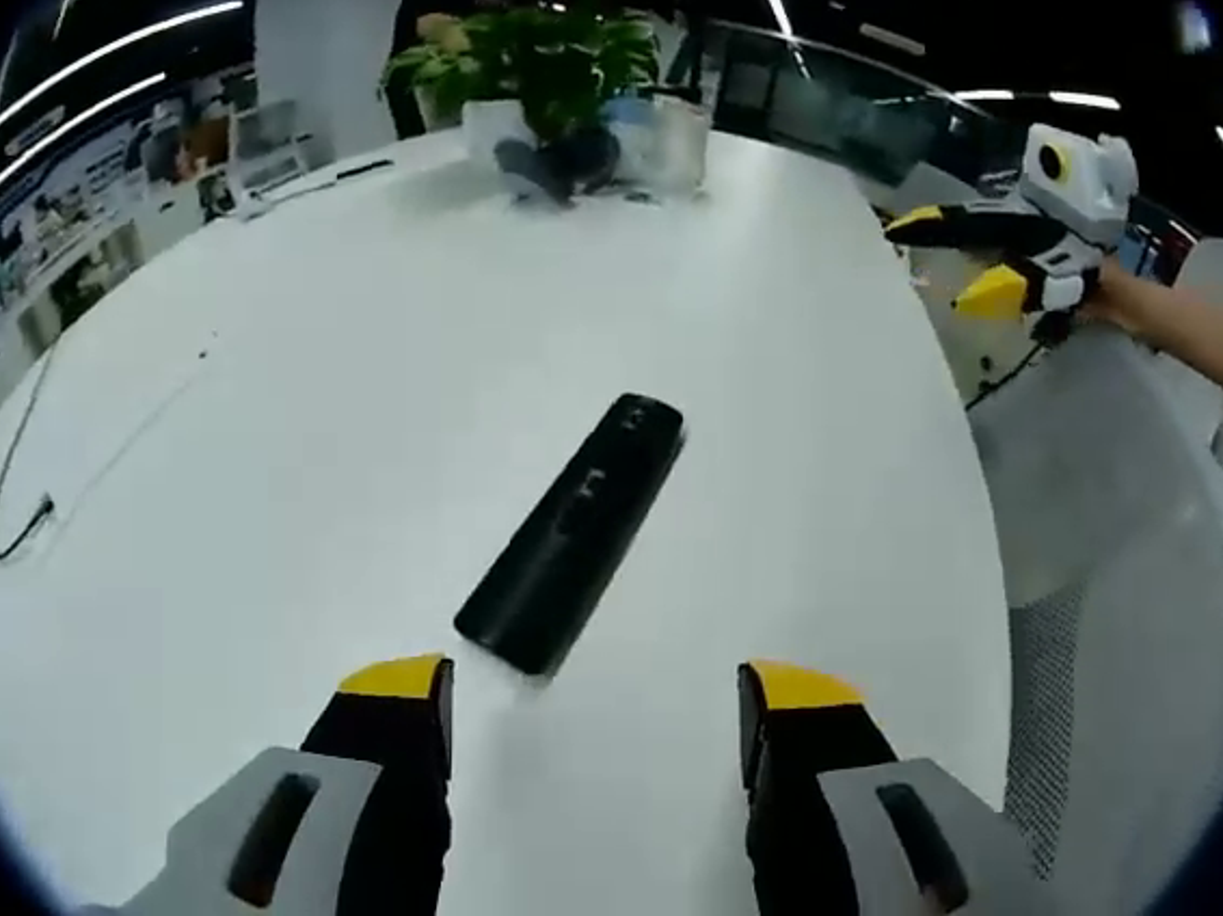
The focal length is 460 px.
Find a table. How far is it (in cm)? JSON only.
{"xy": [277, 443], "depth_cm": 22.0}
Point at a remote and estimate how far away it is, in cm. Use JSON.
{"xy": [573, 530], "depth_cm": 18.6}
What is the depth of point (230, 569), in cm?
16.3
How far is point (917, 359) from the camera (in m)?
0.334
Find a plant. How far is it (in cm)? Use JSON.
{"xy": [530, 68], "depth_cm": 44.3}
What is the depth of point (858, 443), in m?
0.254
